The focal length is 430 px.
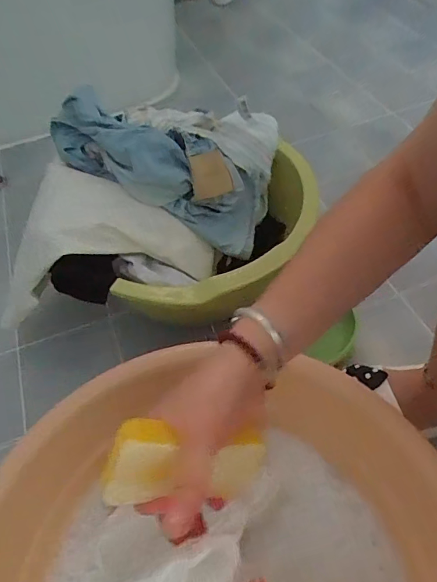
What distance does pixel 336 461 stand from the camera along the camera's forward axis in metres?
0.48

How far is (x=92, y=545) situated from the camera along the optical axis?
1.501ft

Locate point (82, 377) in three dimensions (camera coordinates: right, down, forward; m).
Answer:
(-0.208, 0.132, 0.658)

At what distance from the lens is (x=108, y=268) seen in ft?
1.81

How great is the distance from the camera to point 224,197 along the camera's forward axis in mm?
621

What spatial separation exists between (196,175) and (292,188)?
22.5 cm

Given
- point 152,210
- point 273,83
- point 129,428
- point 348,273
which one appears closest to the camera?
point 129,428

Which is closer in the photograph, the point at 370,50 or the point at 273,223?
the point at 273,223

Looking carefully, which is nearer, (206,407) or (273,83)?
(206,407)

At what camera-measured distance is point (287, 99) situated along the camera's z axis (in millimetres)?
1155

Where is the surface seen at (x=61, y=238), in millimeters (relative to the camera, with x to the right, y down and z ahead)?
(-196, -66, 529)

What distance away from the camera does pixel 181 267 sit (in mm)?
600

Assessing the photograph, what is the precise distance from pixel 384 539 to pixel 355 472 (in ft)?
0.22

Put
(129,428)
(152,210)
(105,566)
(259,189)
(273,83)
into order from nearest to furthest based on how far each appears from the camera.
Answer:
(129,428) → (105,566) → (152,210) → (259,189) → (273,83)

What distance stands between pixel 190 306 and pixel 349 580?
325 millimetres

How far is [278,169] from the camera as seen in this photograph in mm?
704

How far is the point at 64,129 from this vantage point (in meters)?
0.62

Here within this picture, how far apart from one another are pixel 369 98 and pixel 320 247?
1.13 m

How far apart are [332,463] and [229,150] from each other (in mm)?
462

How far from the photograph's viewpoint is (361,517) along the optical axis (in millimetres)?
459

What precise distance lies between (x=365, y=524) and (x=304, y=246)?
0.32 m

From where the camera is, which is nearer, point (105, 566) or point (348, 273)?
point (348, 273)

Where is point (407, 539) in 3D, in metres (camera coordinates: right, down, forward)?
(0.194, 0.255, 0.445)
